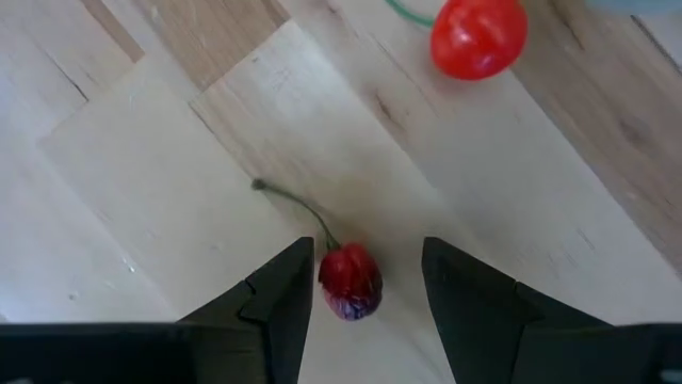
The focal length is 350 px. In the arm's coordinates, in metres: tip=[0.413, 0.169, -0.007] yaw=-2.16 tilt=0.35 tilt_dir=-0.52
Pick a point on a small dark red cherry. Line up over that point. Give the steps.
Small dark red cherry: at (348, 282)
Spot straight below the gripper: (375, 255)
Error right in the image ≈ -0.008 m
Error up in the image ≈ -0.006 m
Image right, in the arm's axes = (cos(yaw), sin(yaw)) = (cos(-2.16), sin(-2.16)) = (-0.556, -0.831)
Image up, in the arm's axes = (-sin(yaw), cos(yaw)) = (0.831, -0.556)
Move = error right × image right + error up × image up = -0.008 × (-0.556, -0.831) + (-0.006) × (0.831, -0.556) = (-0.001, 0.010) m
Target = tip + move = (0.413, 0.169) + (-0.001, 0.010) = (0.412, 0.179) m
Length of the move = √((-0.001)² + 0.010²) = 0.010 m
Lined up already (within 0.02 m)? 0.010 < 0.02, so yes
